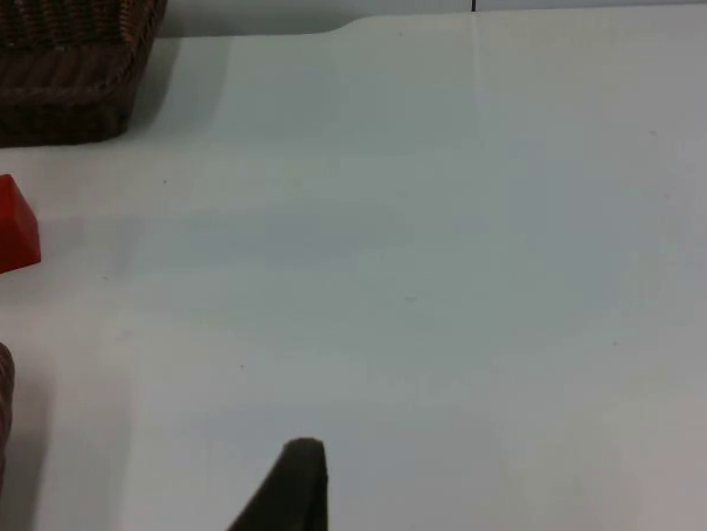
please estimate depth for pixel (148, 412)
~446 mm
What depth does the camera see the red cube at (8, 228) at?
~507 mm
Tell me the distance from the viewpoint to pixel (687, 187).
~552 mm
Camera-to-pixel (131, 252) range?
~539 mm
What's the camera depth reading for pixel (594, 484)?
~398 mm
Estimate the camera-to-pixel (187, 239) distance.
~545 mm
